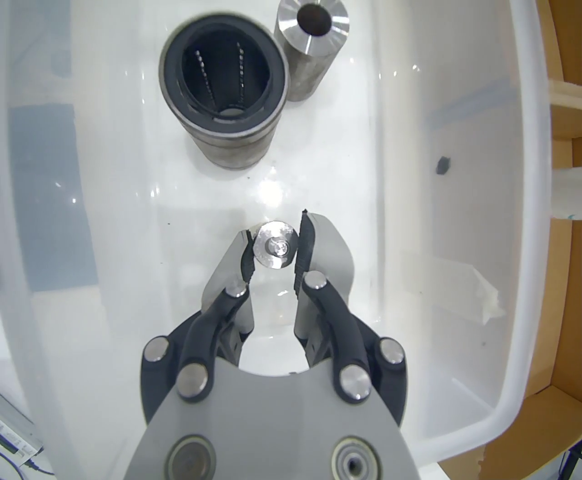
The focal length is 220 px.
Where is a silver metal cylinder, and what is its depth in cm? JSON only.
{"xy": [223, 67], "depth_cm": 10.2}
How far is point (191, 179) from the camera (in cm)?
15.2
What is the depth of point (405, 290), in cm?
16.0
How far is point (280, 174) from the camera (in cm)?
16.1
